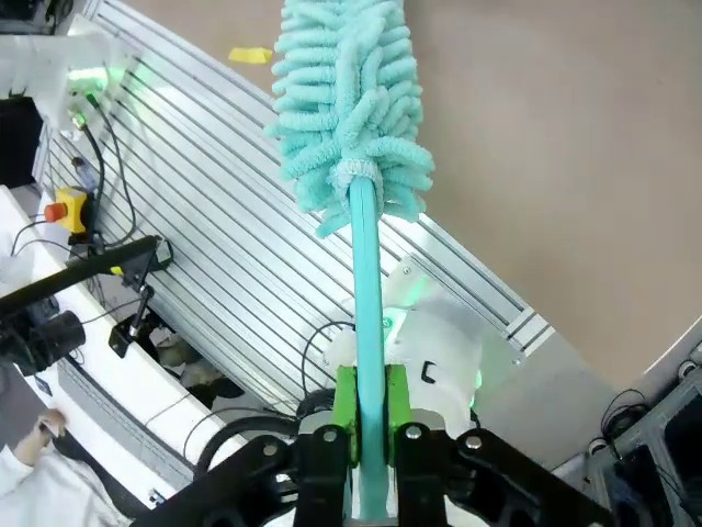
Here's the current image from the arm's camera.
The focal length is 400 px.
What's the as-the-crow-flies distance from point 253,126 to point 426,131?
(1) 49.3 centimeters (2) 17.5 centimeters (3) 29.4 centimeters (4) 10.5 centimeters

(3)

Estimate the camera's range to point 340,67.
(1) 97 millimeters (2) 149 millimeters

(2)

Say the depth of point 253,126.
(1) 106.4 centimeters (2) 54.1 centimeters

(2)

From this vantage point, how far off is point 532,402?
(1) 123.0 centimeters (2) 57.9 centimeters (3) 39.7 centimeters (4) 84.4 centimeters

(1)

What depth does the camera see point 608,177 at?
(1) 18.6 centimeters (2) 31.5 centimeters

(2)

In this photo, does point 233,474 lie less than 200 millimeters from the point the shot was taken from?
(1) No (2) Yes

(2)

